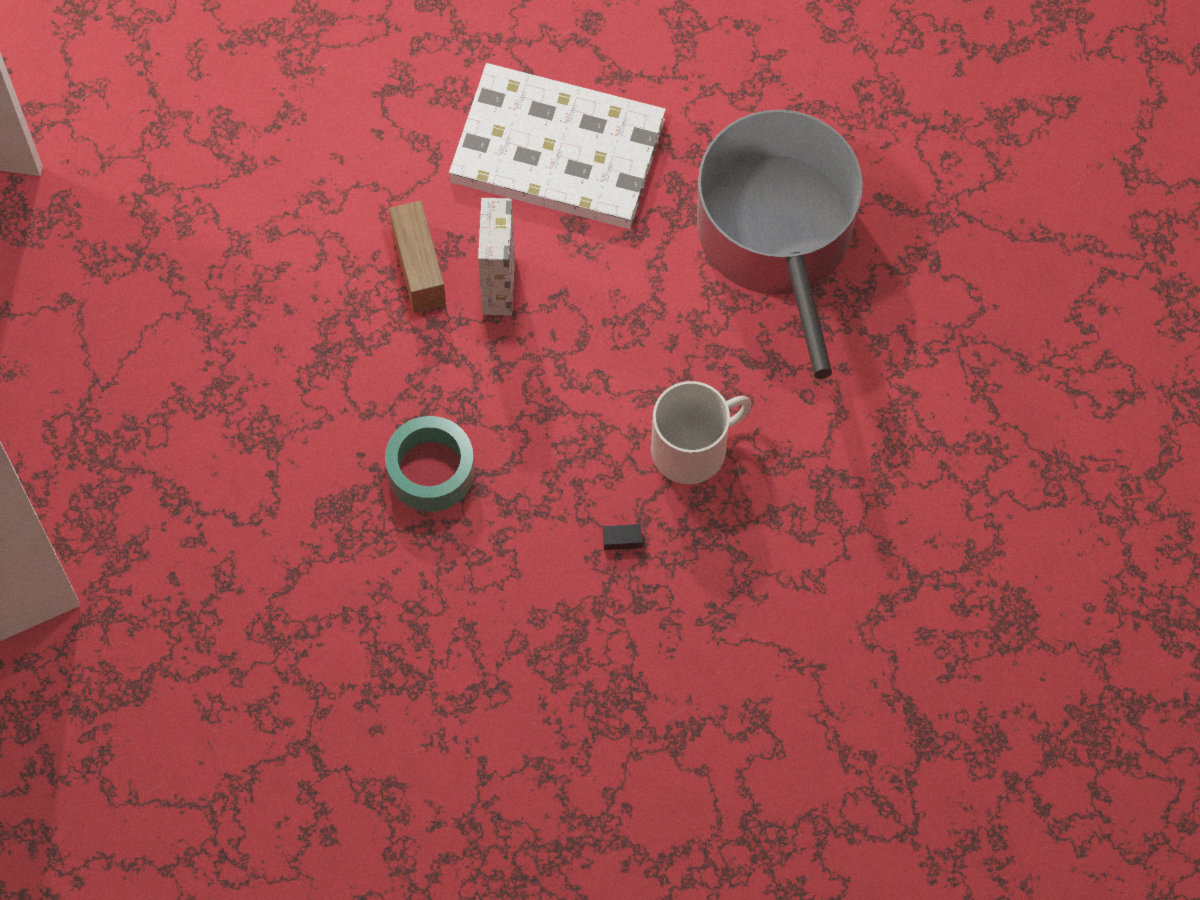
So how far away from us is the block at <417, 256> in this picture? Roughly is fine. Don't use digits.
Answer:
Three hundred sixty centimetres
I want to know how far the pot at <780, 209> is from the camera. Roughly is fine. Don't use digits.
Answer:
Three hundred sixty-nine centimetres
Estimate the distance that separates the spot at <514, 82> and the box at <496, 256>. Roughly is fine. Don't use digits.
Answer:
Thirty-four centimetres
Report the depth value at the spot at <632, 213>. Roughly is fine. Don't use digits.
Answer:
Three hundred sixty-six centimetres
